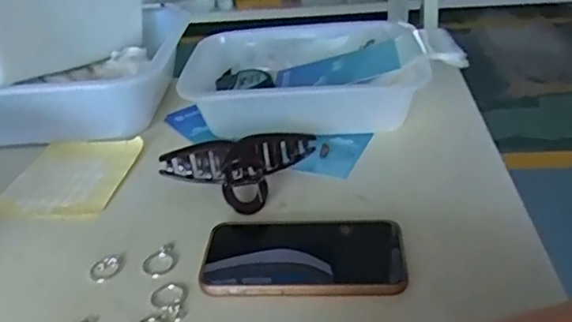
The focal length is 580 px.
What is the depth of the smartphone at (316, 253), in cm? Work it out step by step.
Edges: (203, 261), (404, 257)
Physical span parallel to the image plane: about 15.1 cm
Span in the image = sqrt((404 - 203)^2 + (261 - 257)^2) = 201 px
Distance = focal length * physical span / span in the image = 580 * 15.1 / 201 = 43.6 cm
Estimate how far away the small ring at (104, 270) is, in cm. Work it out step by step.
Edges: (90, 278), (123, 258)
Physical span parallel to the image plane: about 3.0 cm
Span in the image = sqrt((123 - 90)^2 + (278 - 258)^2) = 39 px
Distance = focal length * physical span / span in the image = 580 * 3.0 / 39 = 44.6 cm
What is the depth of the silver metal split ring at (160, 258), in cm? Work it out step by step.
Edges: (142, 269), (174, 245)
Physical span parallel to the image plane: about 3.1 cm
Span in the image = sqrt((174 - 142)^2 + (269 - 245)^2) = 40 px
Distance = focal length * physical span / span in the image = 580 * 3.1 / 40 = 45.0 cm
